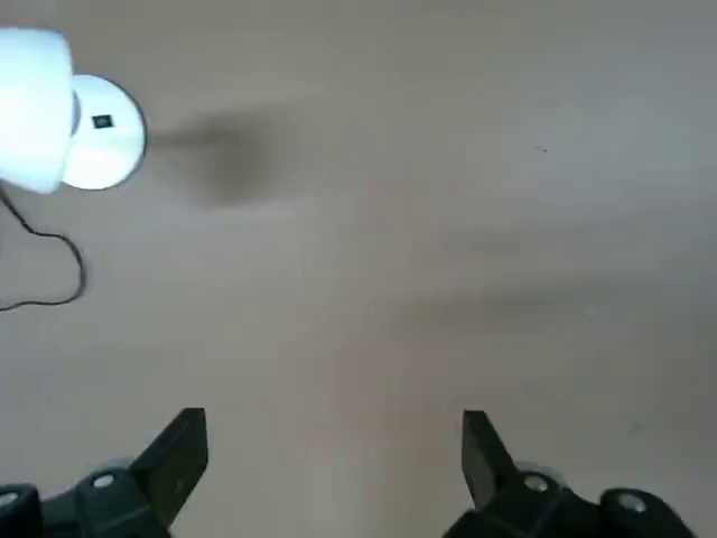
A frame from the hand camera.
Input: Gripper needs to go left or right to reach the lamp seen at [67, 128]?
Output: left
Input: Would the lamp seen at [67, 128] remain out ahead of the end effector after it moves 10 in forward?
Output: Nope.
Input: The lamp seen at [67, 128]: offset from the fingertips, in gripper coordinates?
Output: Left 7.4 in, up 5.1 in, forward 5.6 in.
